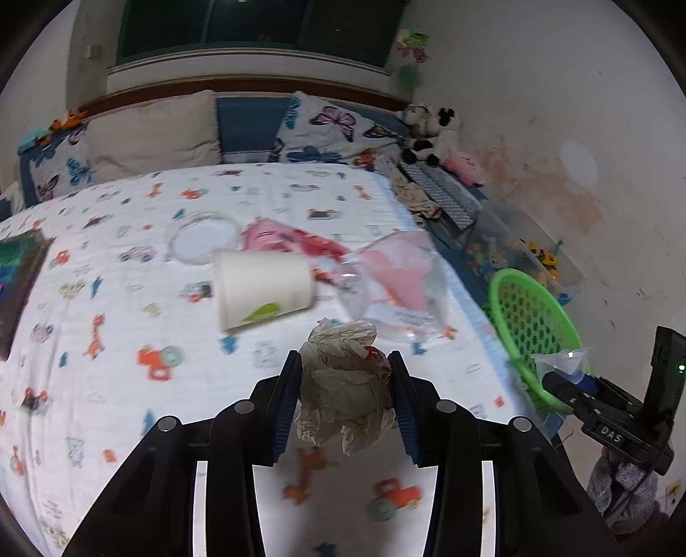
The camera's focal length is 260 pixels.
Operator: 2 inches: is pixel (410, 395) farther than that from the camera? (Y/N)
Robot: Y
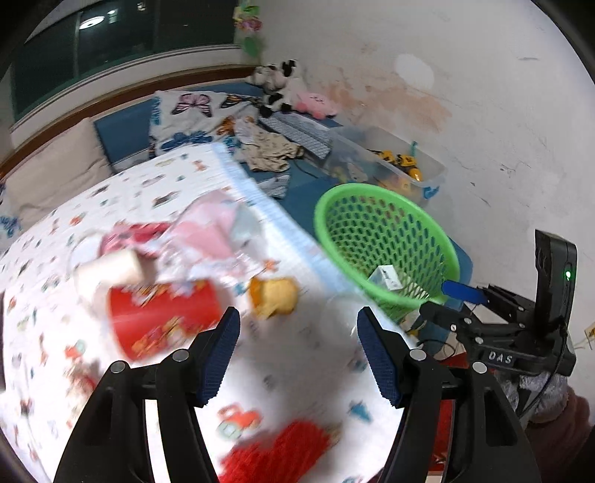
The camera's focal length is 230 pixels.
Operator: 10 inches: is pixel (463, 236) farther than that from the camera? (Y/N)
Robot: Y
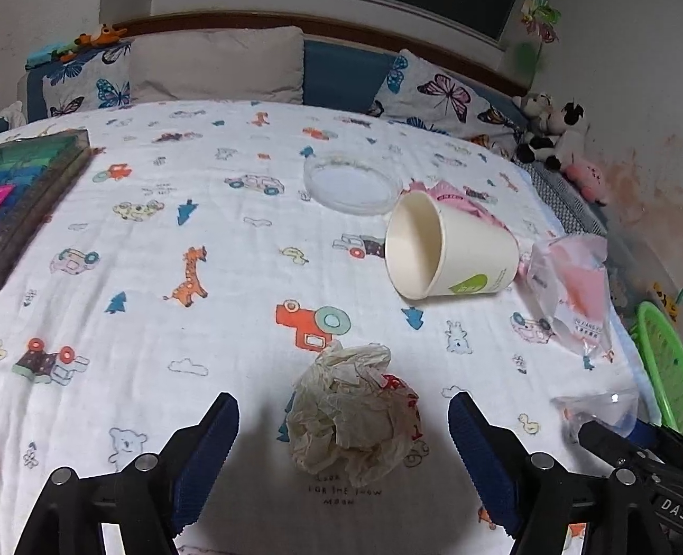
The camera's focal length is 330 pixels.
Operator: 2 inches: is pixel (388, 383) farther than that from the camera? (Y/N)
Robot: Y
